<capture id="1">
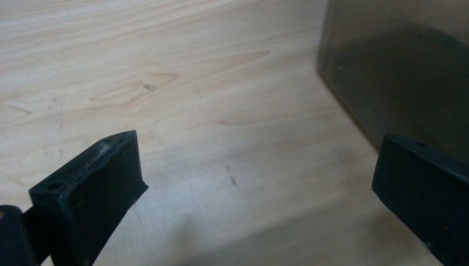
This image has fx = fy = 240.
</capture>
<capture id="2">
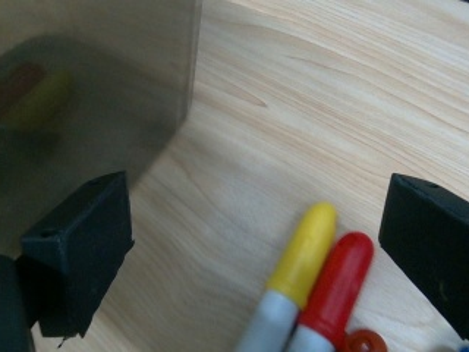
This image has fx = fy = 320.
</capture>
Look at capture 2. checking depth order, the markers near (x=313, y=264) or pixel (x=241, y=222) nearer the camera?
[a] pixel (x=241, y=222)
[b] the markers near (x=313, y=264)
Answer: b
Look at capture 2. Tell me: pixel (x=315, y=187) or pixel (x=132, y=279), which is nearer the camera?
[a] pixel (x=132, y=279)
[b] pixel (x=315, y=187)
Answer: a
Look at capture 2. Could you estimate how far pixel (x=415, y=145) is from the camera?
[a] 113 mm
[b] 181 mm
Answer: b
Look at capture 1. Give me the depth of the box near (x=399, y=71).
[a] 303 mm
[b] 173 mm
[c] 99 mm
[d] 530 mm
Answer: b
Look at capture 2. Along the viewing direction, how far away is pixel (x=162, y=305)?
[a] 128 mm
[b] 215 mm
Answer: a
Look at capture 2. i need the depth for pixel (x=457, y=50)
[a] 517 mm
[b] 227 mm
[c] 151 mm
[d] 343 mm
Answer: b
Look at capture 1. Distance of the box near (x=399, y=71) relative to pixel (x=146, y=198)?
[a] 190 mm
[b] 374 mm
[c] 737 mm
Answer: a
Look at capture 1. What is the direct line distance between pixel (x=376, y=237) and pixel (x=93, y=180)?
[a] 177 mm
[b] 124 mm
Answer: b
